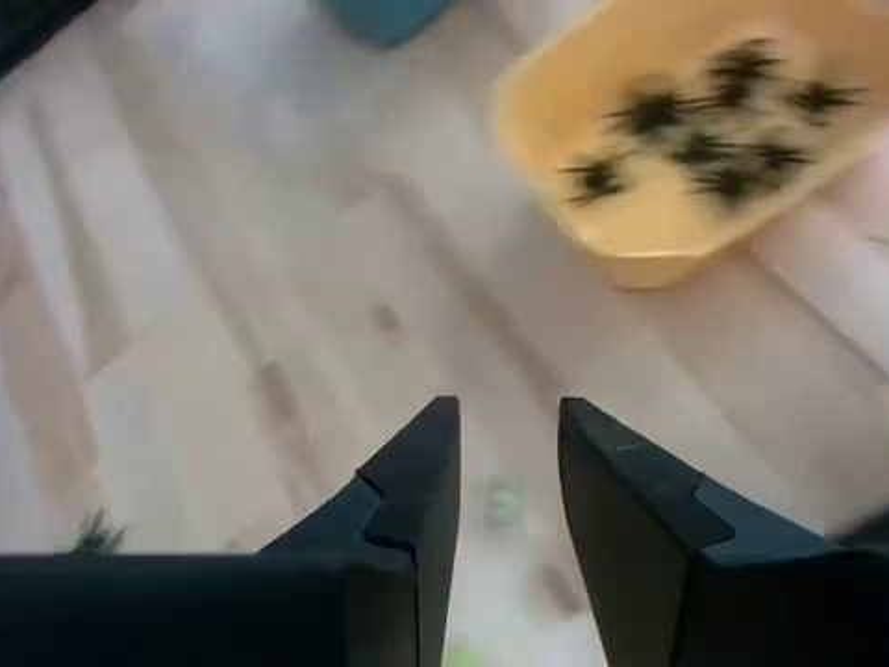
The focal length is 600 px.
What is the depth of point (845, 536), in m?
0.213
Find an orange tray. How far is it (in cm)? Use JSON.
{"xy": [647, 210], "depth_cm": 26.5}
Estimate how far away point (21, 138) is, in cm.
42.2
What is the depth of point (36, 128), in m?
0.421
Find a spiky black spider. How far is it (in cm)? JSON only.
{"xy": [730, 182], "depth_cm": 25.7}
